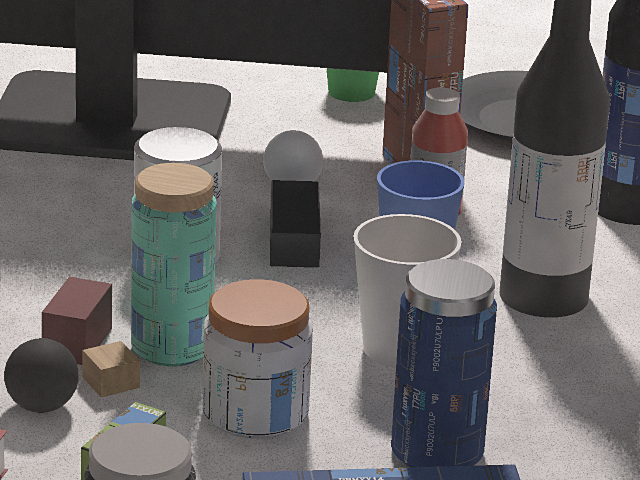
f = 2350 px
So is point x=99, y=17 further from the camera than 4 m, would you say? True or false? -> false
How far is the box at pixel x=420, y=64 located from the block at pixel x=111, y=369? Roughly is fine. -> approximately 0.5 m
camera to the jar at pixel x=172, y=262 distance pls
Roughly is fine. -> approximately 1.8 m
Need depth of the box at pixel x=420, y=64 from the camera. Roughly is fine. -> approximately 2.1 m
